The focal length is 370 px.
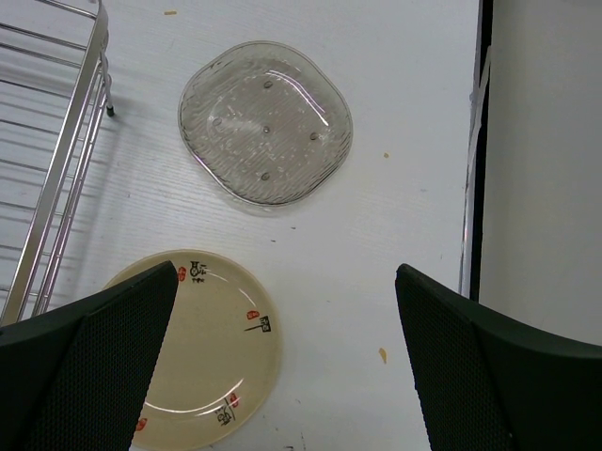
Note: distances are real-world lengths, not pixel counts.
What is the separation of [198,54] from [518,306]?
1.275 ft

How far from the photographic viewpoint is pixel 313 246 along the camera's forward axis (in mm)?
339

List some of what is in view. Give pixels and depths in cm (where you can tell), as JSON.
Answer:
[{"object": "clear plate", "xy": [265, 122]}, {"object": "black rail", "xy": [481, 169], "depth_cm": 41.4}, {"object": "cream-tan plate", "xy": [198, 348], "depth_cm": 30.1}]

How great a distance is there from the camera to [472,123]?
0.409m

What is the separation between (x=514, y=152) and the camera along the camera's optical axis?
388mm

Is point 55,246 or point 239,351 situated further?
point 239,351

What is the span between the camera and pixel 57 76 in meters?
0.309

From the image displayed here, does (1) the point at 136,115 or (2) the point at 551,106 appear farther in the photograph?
(2) the point at 551,106

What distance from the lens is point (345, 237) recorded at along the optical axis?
1.141 ft

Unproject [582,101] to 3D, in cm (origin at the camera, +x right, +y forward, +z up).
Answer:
(25.0, 32.3, 11.5)

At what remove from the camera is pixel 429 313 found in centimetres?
11.2

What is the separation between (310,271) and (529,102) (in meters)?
0.290

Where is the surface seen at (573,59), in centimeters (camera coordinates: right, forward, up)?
(25.3, 34.0, 16.0)

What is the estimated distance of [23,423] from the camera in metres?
0.068

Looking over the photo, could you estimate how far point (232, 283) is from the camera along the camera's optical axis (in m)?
0.311

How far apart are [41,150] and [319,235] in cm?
24.4

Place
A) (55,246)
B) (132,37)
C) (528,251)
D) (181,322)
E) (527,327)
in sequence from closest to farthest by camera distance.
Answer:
1. (527,327)
2. (55,246)
3. (181,322)
4. (132,37)
5. (528,251)

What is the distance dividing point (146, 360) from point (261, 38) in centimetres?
33.2
